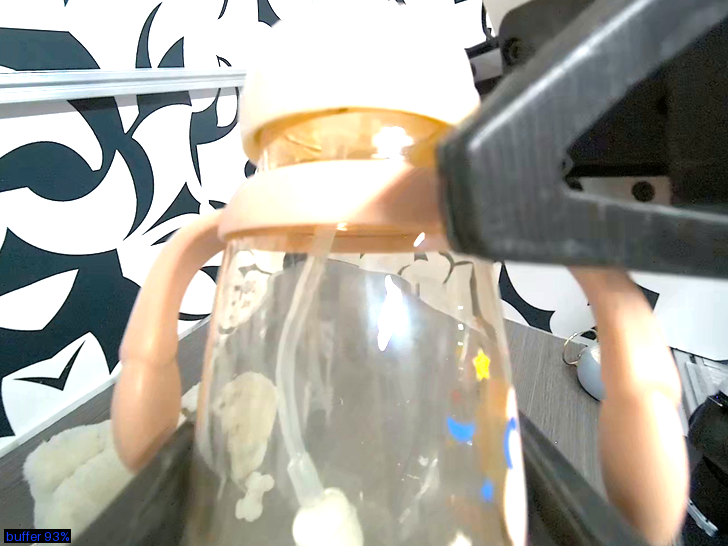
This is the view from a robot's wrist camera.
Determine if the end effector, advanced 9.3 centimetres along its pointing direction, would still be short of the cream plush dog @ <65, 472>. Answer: Yes
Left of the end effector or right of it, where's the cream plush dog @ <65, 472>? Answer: Left
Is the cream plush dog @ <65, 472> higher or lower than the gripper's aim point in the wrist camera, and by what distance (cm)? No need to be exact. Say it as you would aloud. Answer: Twenty-four centimetres down
